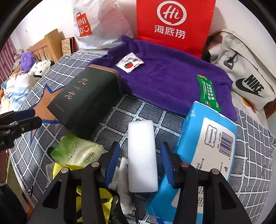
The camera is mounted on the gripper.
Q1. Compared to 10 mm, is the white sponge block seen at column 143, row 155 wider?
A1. Yep

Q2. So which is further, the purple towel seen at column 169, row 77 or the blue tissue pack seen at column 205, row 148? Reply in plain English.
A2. Comparing the blue tissue pack seen at column 205, row 148 and the purple towel seen at column 169, row 77, the more distant object is the purple towel.

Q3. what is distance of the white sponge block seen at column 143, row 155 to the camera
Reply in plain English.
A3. In this image, the depth of the white sponge block seen at column 143, row 155 is roughly 98 mm.

